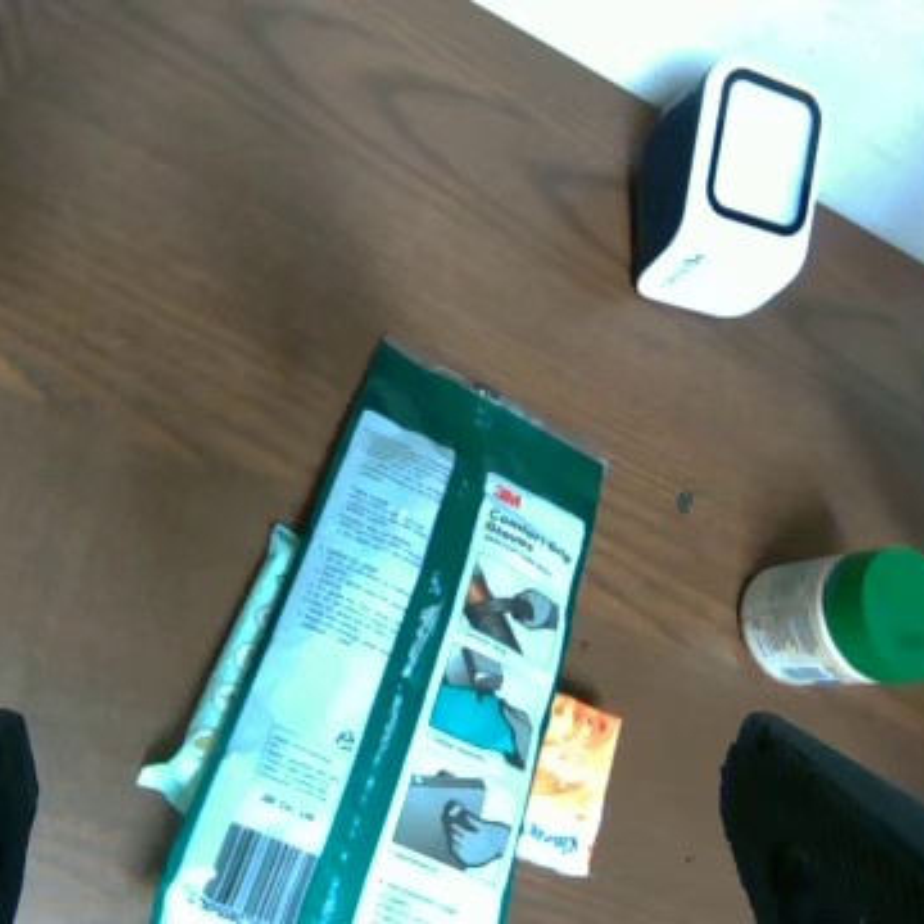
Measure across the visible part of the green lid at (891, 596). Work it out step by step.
Physical size: about 6.3 cm
Edges: (891, 550), (891, 681)
Size in the image = 681 - 550 = 131 px
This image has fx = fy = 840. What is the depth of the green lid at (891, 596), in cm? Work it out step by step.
Depth = focal length * physical size / size in the image = 840 * 6.3 / 131 = 40.4 cm
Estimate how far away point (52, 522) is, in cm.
35.7
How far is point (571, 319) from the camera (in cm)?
48.7
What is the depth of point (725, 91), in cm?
46.0
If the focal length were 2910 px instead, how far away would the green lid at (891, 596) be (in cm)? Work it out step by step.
Depth = focal length * physical size / size in the image = 2910 * 6.3 / 131 = 139.9 cm
